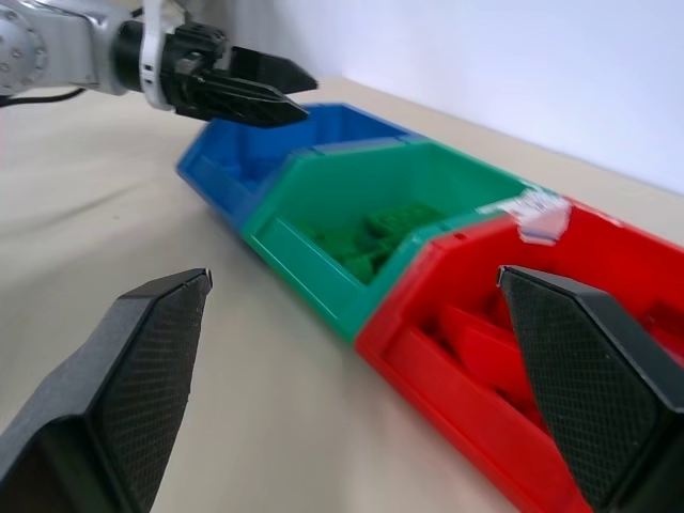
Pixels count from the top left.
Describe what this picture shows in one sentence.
Blue, green and red plastic bins stand in a row on a pale surface, with a robot gripper at the upper left and two dark gripper fingers in the foreground.
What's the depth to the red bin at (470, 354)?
The depth of the red bin at (470, 354) is 19.1 centimetres.
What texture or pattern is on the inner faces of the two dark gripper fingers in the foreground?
A fine grid-like texture
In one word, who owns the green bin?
Unknown
